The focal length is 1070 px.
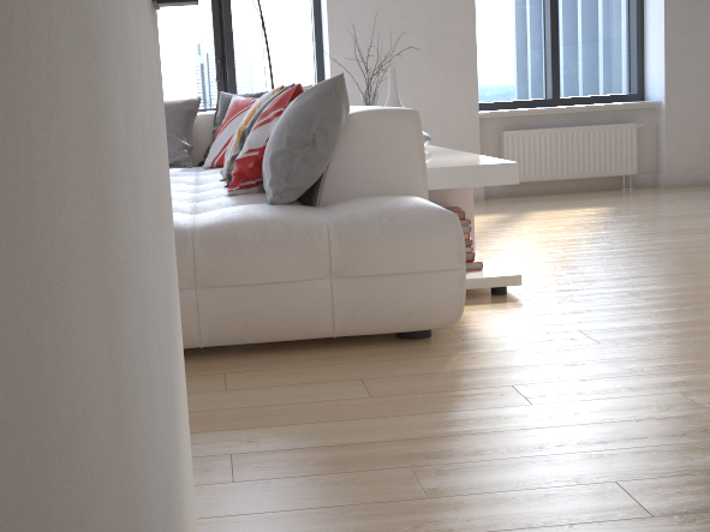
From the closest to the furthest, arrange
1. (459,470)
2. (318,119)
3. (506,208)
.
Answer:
1. (459,470)
2. (318,119)
3. (506,208)

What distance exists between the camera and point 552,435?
2.43 m

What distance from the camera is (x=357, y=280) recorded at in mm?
3258

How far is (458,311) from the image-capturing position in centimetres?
333

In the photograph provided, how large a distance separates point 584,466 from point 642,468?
113 millimetres

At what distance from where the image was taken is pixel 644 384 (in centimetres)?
279

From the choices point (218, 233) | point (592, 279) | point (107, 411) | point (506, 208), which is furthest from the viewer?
point (506, 208)

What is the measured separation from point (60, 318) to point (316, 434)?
7.16ft

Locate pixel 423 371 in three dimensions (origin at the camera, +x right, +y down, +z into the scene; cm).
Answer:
(19, 30, 302)

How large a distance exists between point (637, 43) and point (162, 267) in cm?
718

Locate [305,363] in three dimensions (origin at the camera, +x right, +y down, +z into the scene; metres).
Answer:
(-0.15, 0.29, 3.17)

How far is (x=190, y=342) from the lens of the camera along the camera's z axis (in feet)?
10.6

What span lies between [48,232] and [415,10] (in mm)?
7004

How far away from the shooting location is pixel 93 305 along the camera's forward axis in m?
0.45

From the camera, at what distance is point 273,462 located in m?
2.32

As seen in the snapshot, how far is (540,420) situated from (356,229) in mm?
955

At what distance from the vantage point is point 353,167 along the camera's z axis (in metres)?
3.72

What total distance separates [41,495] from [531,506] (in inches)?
71.8

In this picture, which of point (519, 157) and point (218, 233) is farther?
point (519, 157)

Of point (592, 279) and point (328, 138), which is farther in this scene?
point (592, 279)

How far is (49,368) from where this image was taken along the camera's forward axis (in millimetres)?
329

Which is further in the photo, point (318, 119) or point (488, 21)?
point (488, 21)

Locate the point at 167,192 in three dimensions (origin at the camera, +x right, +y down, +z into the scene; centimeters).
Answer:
(-24, -9, 132)
